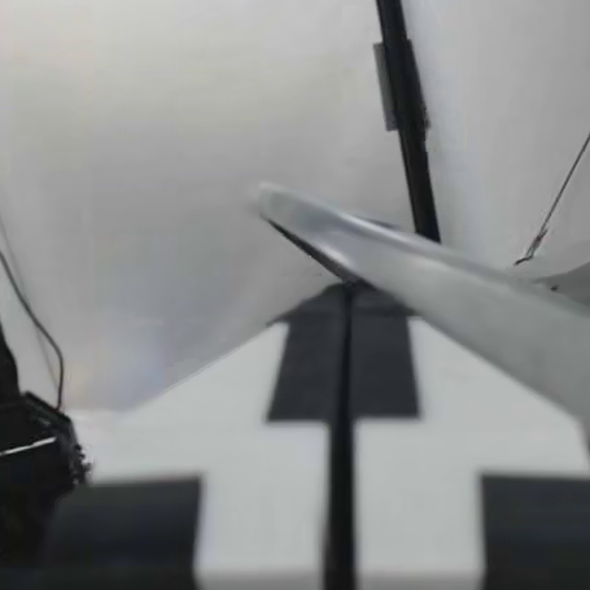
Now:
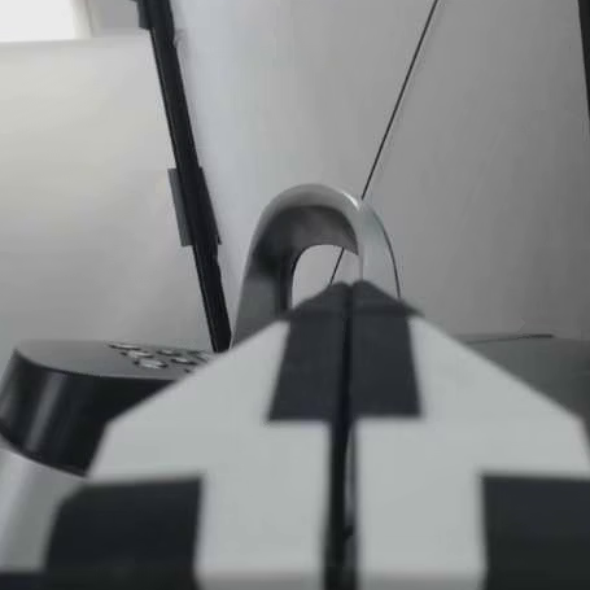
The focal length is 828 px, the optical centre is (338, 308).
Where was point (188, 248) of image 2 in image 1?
[394, 133]
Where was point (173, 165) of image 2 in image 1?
[379, 39]
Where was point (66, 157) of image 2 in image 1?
[263, 35]
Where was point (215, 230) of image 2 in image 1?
[424, 112]
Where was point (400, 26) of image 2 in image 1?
out of view
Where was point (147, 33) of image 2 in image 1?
out of view
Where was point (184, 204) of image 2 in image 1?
[391, 83]
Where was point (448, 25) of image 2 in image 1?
out of view
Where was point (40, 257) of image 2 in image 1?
[237, 146]
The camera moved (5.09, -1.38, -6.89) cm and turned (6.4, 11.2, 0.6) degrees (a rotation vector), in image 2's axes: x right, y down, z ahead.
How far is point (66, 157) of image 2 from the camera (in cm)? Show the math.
In image 1: (263, 35)
Lens distortion: small
Corrected for the turn = (263, 35) rotated by (-6.4, -11.2, -0.6) degrees = (97, 128)
Disparity in x = 97 − 66 = 31 px
Pixels from centre = 97 − 338 = -241 px
Depth = (focal length × move right − pixels from centre × move ahead) ÷ disparity = (828 × 5.09 − (-241) × (-6.89)) ÷ 31 = (4214.52 − 1660.49) ÷ 31 = 2554.03 ÷ 31 = 82.4 cm
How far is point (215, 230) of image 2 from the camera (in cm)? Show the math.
In image 1: (424, 112)
Lens distortion: small
Corrected for the turn = (424, 112) rotated by (-6.4, -11.2, -0.6) degrees = (260, 208)
Disparity in x = 260 − 215 = 45 px
Pixels from centre = 260 − 338 = -78 px
Depth = (focal length × move right − pixels from centre × move ahead) ÷ disparity = (828 × 5.09 − (-78) × (-6.89)) ÷ 45 = (4214.52 − 537.42) ÷ 45 = 3677.1 ÷ 45 = 81.7 cm
